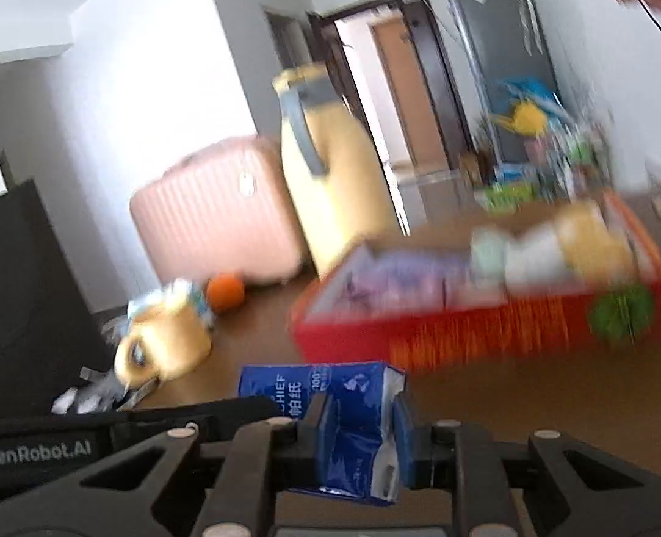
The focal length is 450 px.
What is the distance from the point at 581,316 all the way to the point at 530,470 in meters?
0.276

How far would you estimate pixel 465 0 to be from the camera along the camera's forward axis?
2599 mm

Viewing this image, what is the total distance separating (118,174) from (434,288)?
11.718ft

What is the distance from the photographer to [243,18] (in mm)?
3003

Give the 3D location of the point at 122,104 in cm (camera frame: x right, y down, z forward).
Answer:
(-162.8, -129.1, 311.5)

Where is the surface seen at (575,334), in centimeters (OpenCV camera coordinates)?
(19.3, 5.0, 31.9)

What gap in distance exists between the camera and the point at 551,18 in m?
2.148

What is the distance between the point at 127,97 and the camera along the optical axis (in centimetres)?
308.1

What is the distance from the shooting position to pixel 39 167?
142.56 inches

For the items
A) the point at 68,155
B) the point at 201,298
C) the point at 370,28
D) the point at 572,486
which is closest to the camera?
the point at 572,486

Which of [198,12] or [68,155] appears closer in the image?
[198,12]

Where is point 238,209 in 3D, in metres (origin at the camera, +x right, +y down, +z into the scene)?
(-0.148, -0.096, 0.721)

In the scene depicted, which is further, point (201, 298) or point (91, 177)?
point (91, 177)

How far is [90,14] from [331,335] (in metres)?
3.836

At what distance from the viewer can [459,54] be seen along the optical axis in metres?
4.140

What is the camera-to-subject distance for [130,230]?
11.728 feet

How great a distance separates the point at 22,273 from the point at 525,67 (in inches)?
120.70

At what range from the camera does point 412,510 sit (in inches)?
9.70

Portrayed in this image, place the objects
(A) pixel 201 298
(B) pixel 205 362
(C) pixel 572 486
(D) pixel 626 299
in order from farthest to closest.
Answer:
(A) pixel 201 298
(B) pixel 205 362
(D) pixel 626 299
(C) pixel 572 486

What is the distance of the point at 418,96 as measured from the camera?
15.847 feet

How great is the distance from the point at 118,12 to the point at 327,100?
10.701 feet

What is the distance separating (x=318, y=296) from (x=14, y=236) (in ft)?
1.521

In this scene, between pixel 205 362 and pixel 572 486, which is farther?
pixel 205 362
